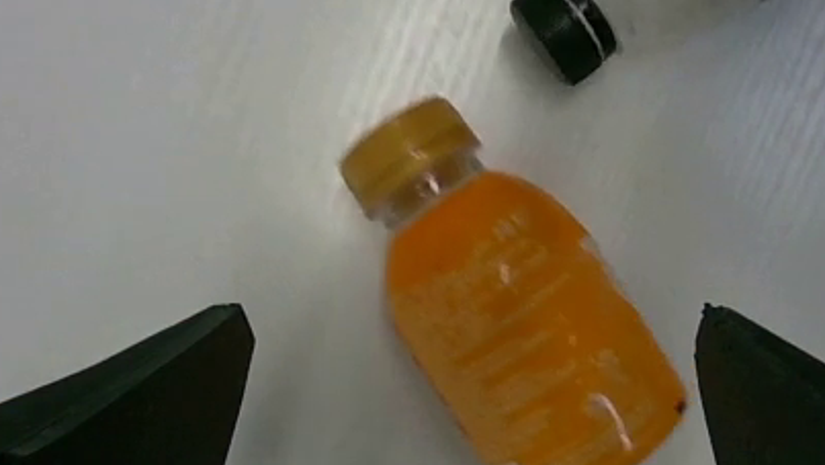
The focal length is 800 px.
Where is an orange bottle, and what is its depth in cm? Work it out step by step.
Location: (563, 394)
Edge pixels: (414, 356), (591, 242)
Size in the image = sqrt((591 - 414)^2 + (356 - 242)^2) = 211 px
Physical size: about 6.0 cm
Depth = focal length * physical size / size in the image = 800 * 6.0 / 211 = 22.7 cm
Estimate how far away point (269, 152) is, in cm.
25.7
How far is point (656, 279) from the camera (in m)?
0.271
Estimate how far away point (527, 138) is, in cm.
26.5
